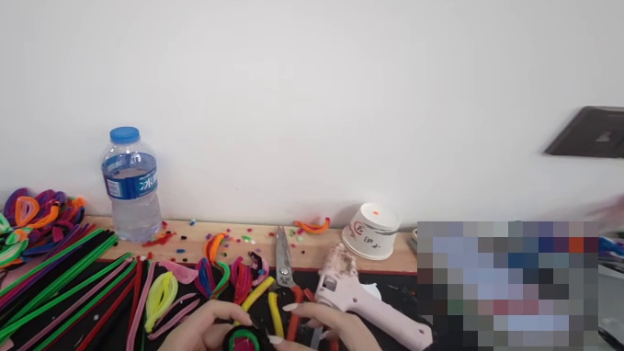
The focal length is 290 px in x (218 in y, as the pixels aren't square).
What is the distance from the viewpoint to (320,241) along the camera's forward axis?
49.5 centimetres

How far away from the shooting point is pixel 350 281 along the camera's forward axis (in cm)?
41.6

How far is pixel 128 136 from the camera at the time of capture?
0.281m

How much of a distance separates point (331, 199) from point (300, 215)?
0.062 m

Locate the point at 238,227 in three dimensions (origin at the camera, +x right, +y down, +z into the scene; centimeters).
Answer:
(-11.7, 10.4, 47.6)

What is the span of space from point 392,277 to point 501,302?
0.113 metres

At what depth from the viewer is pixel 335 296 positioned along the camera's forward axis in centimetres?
39.2

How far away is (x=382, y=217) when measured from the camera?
46.3 centimetres

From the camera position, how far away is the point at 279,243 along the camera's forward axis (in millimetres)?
463

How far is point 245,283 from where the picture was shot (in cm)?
38.7

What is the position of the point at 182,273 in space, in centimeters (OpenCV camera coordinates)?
(-16.2, 15.8, 38.1)

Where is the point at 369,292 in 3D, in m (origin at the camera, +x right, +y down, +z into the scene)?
(0.054, 0.167, 0.417)

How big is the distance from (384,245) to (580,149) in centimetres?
28.5

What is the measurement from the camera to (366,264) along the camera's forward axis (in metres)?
0.475

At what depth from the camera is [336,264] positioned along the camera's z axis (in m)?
0.430
